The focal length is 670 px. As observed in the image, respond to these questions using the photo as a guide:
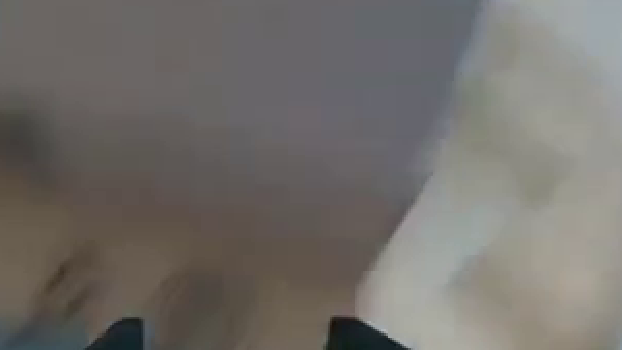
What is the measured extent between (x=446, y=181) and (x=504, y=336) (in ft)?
0.265

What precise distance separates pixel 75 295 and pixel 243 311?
82 mm

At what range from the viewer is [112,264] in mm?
317

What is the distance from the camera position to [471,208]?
0.350 metres

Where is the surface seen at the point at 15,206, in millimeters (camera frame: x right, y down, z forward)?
(-151, 15, 326)

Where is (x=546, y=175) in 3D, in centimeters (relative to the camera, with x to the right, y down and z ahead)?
(11.4, 0.1, 36.2)

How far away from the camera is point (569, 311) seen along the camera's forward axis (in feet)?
1.084

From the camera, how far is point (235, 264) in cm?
32.3

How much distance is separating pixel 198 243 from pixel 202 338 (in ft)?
0.156

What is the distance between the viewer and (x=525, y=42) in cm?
39.7

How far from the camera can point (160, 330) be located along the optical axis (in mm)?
306

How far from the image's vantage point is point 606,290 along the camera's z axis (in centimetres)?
33.7

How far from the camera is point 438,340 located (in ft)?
1.045

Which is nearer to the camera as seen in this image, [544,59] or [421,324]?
[421,324]

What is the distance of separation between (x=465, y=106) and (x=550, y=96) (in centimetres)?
4.4

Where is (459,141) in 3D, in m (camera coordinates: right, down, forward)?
(0.073, -0.016, 0.366)

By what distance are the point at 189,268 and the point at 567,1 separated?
25.6cm

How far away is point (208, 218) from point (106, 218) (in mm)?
56

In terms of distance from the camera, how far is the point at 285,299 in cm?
31.8
